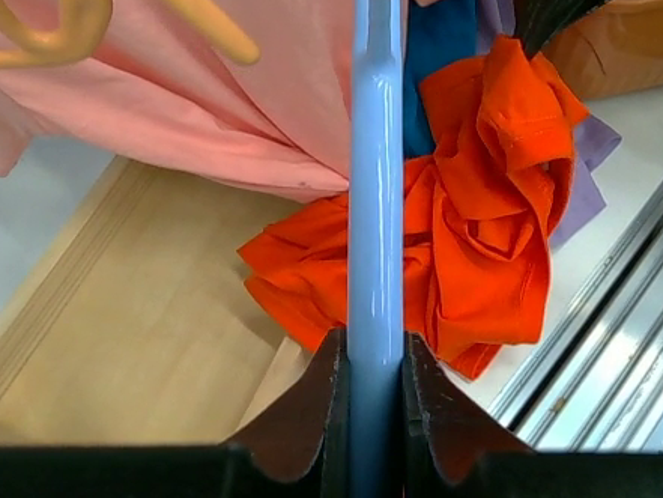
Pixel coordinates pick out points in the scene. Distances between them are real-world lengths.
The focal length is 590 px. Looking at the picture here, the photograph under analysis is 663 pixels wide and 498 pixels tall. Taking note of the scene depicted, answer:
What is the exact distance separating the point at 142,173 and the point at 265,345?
207mm

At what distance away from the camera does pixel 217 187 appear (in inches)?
23.27

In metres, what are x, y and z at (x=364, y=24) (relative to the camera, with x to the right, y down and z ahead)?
(0.007, -0.048, 0.126)

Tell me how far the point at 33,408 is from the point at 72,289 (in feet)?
0.347

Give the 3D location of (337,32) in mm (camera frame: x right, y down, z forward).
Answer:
(5, -140, 385)

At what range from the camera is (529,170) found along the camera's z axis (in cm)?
38.9

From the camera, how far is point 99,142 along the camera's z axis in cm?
41.3

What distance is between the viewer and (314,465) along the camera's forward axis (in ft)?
0.217

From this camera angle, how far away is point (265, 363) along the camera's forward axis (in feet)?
1.682

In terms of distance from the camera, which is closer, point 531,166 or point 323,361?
point 323,361

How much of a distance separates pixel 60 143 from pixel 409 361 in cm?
60.6

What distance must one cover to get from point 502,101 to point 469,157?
0.241ft

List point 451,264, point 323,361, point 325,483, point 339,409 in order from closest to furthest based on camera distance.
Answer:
point 325,483, point 339,409, point 323,361, point 451,264

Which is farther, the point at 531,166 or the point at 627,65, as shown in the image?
the point at 627,65

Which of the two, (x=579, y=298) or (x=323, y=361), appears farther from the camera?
(x=579, y=298)

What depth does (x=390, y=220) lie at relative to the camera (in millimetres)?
120

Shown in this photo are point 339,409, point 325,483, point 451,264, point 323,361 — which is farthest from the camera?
point 451,264

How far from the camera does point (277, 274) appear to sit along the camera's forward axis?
44.1cm

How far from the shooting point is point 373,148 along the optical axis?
0.122m

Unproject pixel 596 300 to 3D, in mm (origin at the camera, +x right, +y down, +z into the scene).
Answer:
(247, 48, 524)

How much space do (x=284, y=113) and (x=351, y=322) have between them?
34.5 centimetres

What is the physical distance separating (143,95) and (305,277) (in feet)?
0.552

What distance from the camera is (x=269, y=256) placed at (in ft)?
1.649
